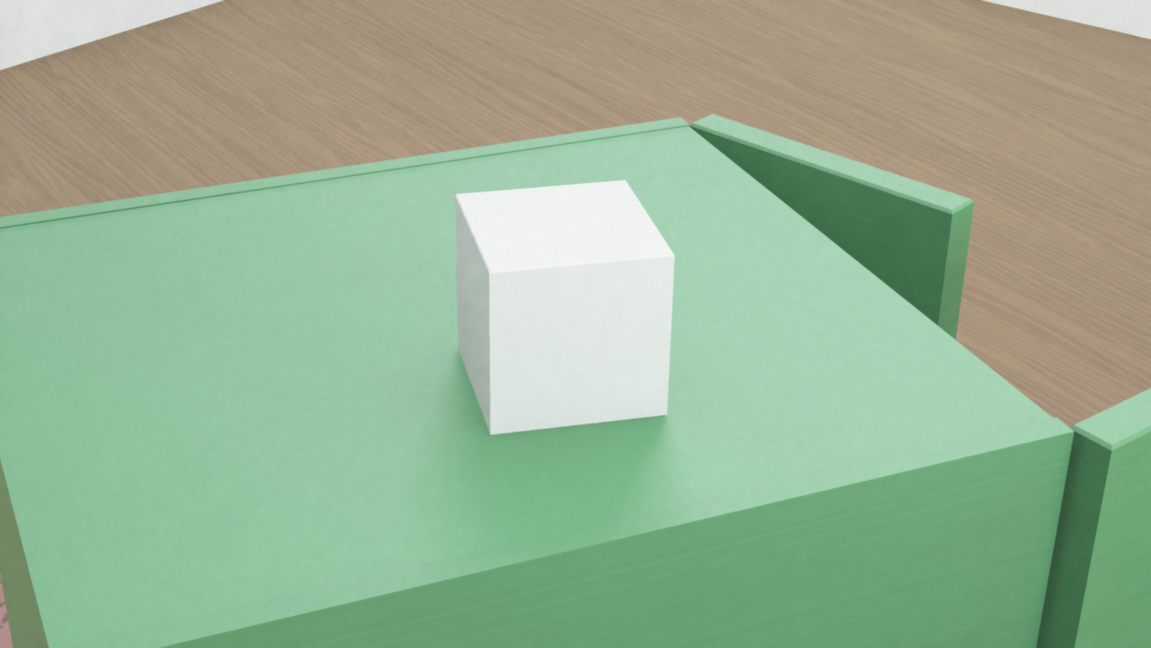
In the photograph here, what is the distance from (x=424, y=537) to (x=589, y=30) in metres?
3.141

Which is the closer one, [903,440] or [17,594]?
[903,440]

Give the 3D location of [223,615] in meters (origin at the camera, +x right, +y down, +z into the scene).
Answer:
(-0.077, 0.064, 0.389)

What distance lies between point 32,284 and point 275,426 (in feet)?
0.375

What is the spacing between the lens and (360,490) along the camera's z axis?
1.423 feet

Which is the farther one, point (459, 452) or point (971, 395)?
point (971, 395)

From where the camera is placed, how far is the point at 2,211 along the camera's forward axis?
271.5 centimetres

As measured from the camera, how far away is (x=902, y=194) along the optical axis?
1.953 feet

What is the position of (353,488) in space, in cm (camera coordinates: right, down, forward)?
(-5.4, 4.0, 43.4)

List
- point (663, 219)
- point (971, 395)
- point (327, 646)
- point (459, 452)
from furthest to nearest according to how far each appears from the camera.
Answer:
point (663, 219)
point (971, 395)
point (459, 452)
point (327, 646)

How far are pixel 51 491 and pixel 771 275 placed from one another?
0.732 ft

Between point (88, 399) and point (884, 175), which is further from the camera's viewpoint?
point (884, 175)

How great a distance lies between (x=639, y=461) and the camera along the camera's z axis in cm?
44.7

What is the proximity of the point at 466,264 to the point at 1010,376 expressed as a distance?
195.0cm

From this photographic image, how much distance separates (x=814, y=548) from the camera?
1.456 ft

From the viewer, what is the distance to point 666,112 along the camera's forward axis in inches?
122.85

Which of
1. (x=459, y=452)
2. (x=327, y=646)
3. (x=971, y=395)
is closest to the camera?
(x=327, y=646)

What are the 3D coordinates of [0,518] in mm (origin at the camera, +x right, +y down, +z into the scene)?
(-168, 57, 520)

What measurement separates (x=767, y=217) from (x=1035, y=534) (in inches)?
5.89

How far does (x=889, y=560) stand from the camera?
457 millimetres

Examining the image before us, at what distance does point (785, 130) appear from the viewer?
305.6 cm

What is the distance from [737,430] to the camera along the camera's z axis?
1.513 ft

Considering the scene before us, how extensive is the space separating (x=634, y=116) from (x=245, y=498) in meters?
2.708
